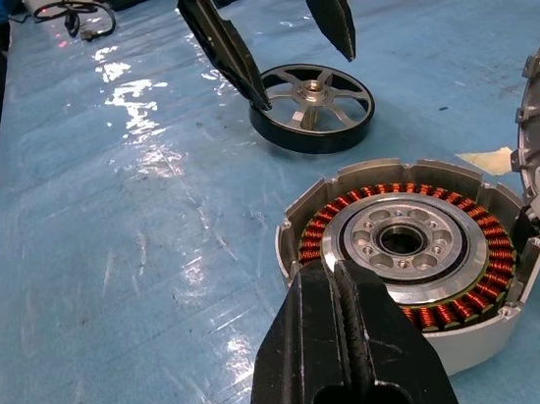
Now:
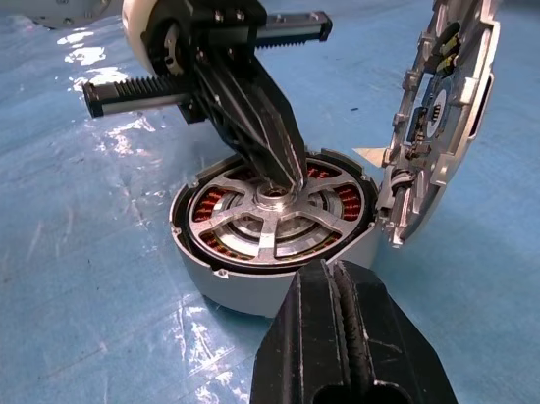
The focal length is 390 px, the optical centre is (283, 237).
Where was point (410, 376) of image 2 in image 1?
on the gripper
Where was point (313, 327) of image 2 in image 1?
on the gripper
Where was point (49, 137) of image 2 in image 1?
[105, 154]
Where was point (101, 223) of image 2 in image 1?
[179, 250]
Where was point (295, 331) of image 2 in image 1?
on the gripper
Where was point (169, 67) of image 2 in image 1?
moved
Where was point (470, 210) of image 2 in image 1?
out of view
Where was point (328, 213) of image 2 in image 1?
moved
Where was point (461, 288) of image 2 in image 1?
out of view
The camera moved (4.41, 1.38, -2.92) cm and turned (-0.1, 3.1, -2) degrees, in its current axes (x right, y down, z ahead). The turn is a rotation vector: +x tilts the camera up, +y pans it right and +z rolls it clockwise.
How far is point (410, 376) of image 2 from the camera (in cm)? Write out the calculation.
In image 1: it moves with the camera, so can't triangulate
Depth by eye ~ 6.1 cm
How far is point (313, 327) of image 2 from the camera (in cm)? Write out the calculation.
In image 1: it moves with the camera, so can't triangulate
Depth by eye ~ 6.9 cm
